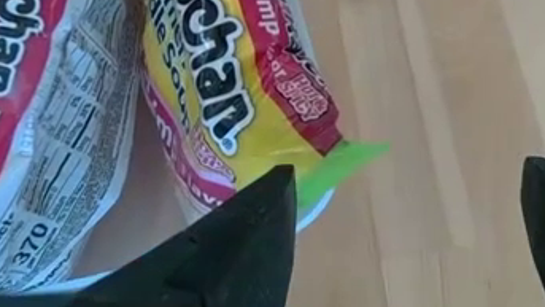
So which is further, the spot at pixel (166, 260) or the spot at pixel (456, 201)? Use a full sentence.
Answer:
Between the spot at pixel (166, 260) and the spot at pixel (456, 201), the more distant from the lens is the spot at pixel (456, 201).
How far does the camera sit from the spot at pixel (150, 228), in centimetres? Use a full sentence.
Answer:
From the look of it, the spot at pixel (150, 228) is 22.1 cm from the camera.
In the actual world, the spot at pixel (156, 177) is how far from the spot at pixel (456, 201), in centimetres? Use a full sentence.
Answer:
The distance separating the spot at pixel (156, 177) and the spot at pixel (456, 201) is roughly 13.3 cm.
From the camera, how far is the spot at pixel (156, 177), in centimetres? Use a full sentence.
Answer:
The distance from the camera to the spot at pixel (156, 177) is 22.8 cm.
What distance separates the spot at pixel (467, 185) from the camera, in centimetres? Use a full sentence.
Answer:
In camera coordinates, the spot at pixel (467, 185) has a depth of 23.4 cm.
